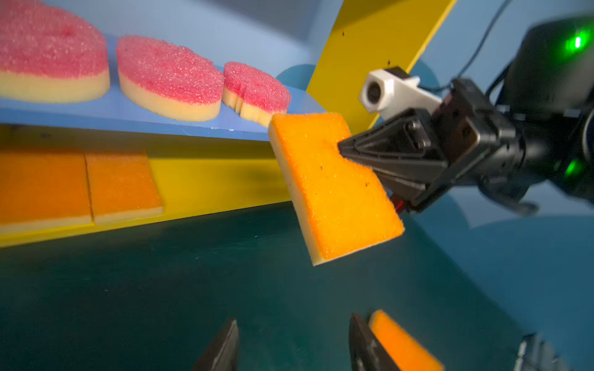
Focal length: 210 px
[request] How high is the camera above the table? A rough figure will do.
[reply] ~11 in
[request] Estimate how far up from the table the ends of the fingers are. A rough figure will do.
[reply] ~7 in
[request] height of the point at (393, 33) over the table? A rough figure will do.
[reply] ~12 in
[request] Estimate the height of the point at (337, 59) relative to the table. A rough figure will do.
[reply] ~9 in
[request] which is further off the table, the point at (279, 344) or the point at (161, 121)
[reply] the point at (161, 121)
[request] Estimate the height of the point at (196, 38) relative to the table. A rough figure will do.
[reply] ~5 in
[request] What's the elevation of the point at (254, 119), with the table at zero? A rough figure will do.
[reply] ~6 in
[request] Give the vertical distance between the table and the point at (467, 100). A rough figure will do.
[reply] ~11 in
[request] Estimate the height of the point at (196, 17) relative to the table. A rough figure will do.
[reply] ~7 in
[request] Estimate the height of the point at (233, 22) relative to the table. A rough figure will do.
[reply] ~7 in
